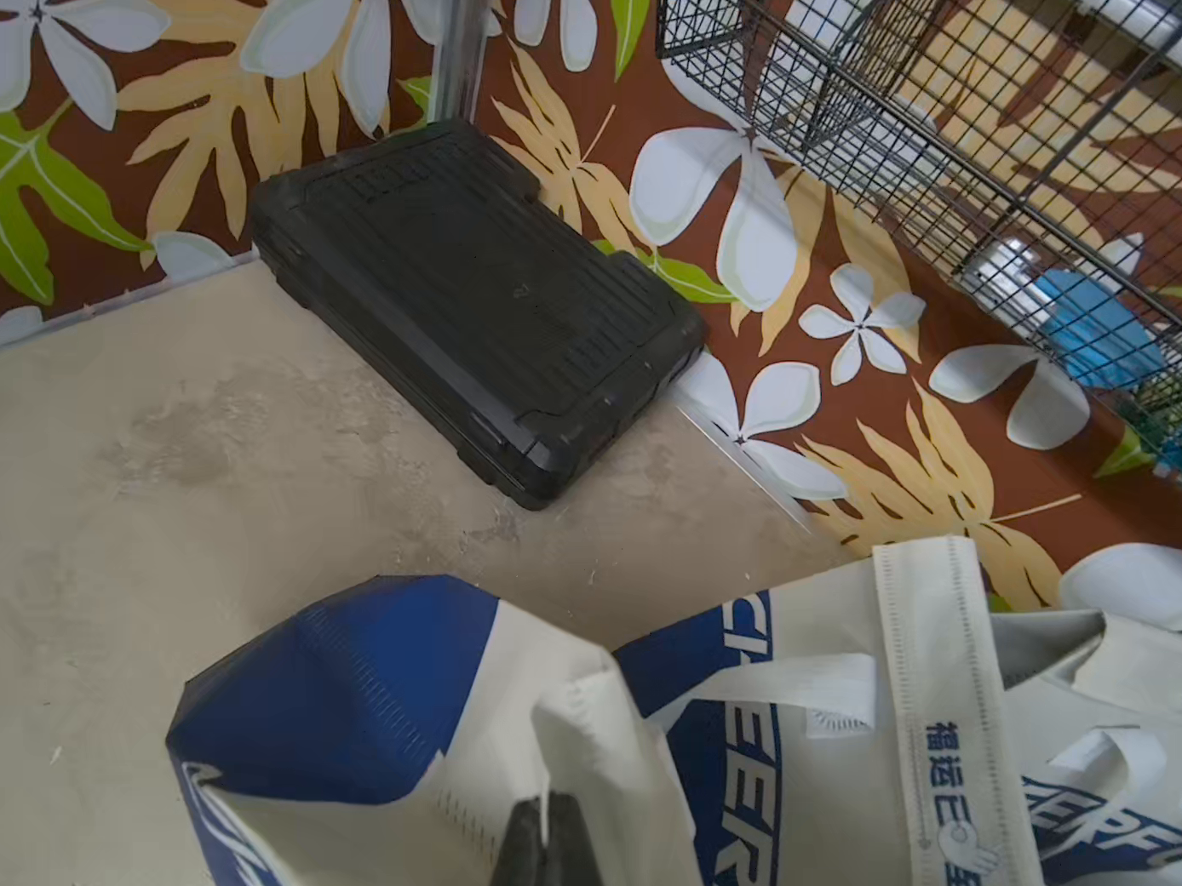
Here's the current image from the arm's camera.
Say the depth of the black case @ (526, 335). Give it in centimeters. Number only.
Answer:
49.0
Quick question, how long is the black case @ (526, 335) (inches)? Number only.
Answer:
14.2
